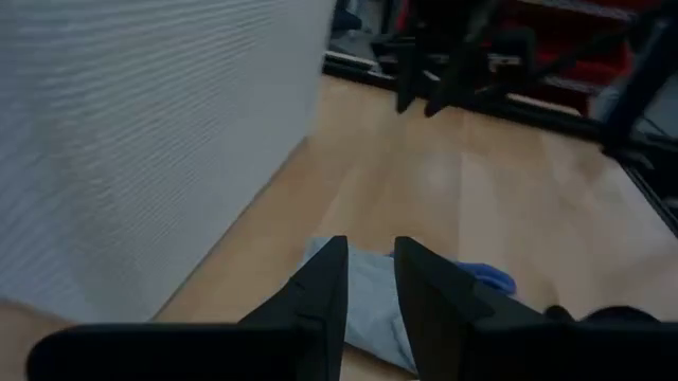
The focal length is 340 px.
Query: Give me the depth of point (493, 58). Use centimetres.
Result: 34.9 centimetres
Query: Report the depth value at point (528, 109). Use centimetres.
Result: 63.7 centimetres
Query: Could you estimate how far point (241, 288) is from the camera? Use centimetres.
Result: 25.0 centimetres
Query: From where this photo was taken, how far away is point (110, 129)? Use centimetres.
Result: 15.2 centimetres
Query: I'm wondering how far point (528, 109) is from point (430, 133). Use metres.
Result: 0.249 metres
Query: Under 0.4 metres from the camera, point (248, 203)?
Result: yes
